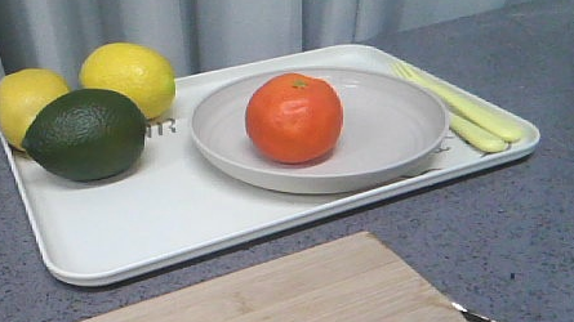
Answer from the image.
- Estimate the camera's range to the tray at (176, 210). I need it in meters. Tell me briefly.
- That's 0.438 metres.
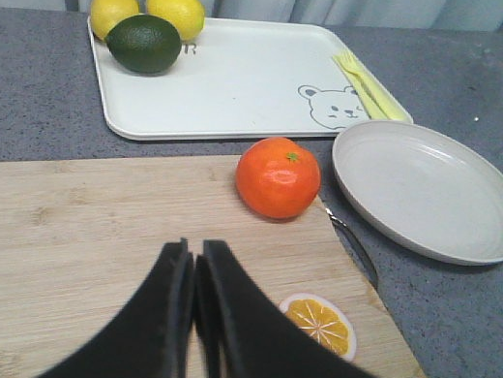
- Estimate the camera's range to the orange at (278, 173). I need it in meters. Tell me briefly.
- That's 0.387 metres.
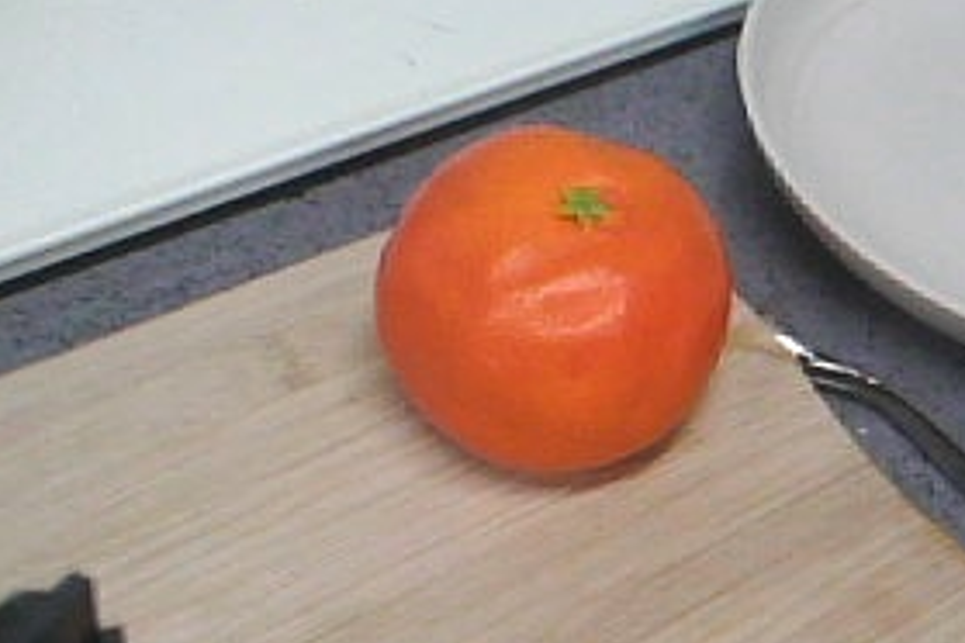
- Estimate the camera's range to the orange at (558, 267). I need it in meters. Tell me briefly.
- That's 0.322 metres.
